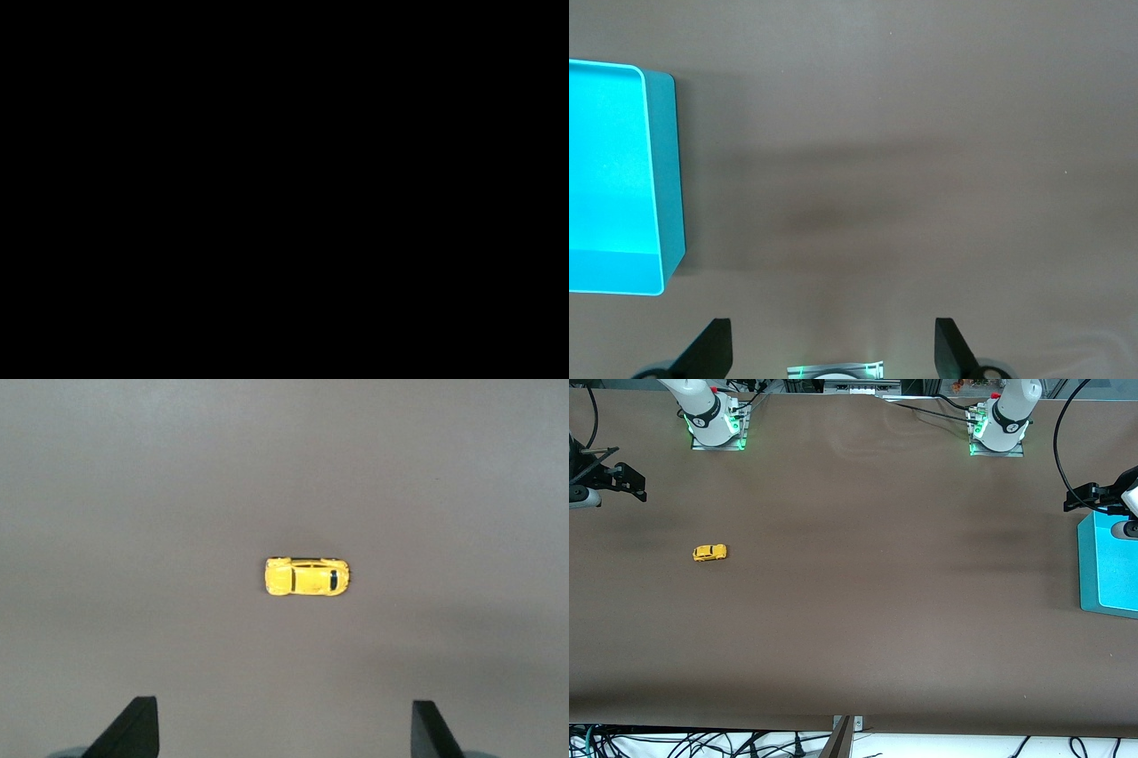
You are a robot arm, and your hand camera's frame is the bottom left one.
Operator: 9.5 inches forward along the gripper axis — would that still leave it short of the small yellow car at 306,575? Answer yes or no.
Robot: Yes
